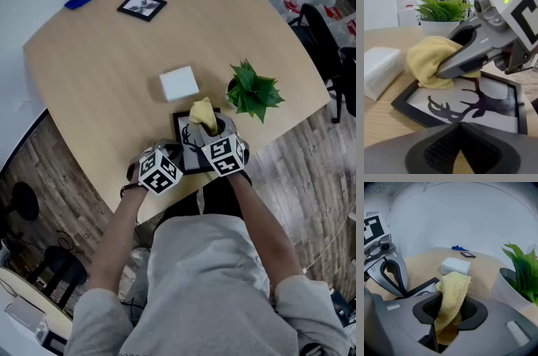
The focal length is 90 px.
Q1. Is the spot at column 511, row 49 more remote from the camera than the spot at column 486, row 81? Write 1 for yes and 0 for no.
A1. 0

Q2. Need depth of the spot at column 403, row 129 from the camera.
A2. 12.0cm

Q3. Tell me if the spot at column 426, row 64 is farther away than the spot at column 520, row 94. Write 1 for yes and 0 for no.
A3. 0

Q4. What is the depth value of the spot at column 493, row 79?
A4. 19.0cm

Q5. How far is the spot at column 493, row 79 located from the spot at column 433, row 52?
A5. 13.5cm

